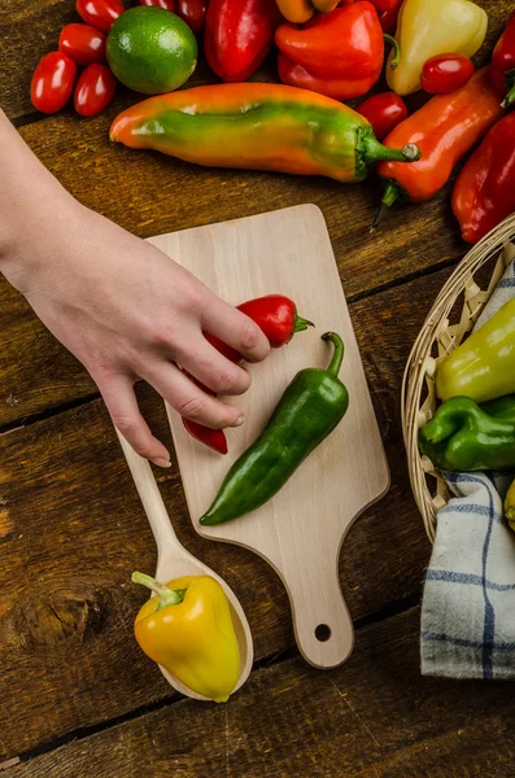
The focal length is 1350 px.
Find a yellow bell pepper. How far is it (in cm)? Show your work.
Pixel: (191, 633)
Edges: (143, 573), (228, 696)
Apparent size = √((228 − 143)² + (696 − 573)²) = 150 px
Real size ≈ 9.1 cm
Depth = focal length × real size ÷ apparent size = 1350 × 9.1 ÷ 150 = 81.9 cm
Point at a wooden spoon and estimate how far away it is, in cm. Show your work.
Pixel: (182, 560)
Edges: (117, 431), (241, 685)
Apparent size = √((241 − 117)² + (685 − 431)²) = 283 px
Real size ≈ 17.7 cm
Depth = focal length × real size ÷ apparent size = 1350 × 17.7 ÷ 283 = 84.4 cm
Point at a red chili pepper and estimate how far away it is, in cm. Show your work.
Pixel: (278, 336)
Edges: (197, 440), (284, 297)
Apparent size = √((284 − 197)² + (440 − 297)²) = 167 px
Real size ≈ 10.3 cm
Depth = focal length × real size ÷ apparent size = 1350 × 10.3 ÷ 167 = 83.3 cm
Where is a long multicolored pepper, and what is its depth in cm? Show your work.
Pixel: (258, 130)
Edges: (118, 117), (417, 148)
Apparent size = √((417 − 118)² + (148 − 117)²) = 301 px
Real size ≈ 19.3 cm
Depth = focal length × real size ÷ apparent size = 1350 × 19.3 ÷ 301 = 86.6 cm
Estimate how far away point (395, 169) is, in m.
0.86
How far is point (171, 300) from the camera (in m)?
0.79
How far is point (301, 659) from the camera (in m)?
0.86
